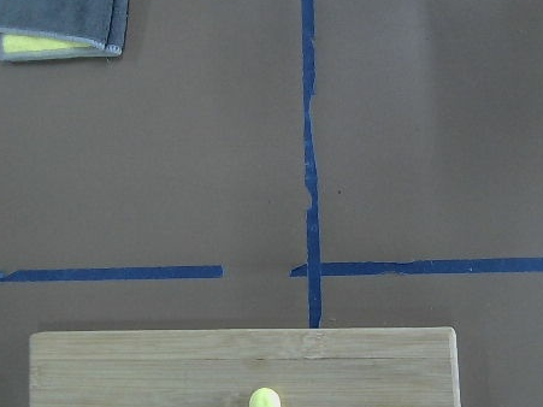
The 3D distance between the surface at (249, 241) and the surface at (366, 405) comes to fifteen centimetres.
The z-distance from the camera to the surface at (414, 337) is thirty-eight centimetres.
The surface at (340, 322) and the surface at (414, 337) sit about six centimetres from each other.
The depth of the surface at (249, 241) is forty-three centimetres.
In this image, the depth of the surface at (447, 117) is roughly thirty-nine centimetres.
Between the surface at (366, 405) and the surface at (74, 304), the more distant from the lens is the surface at (74, 304).
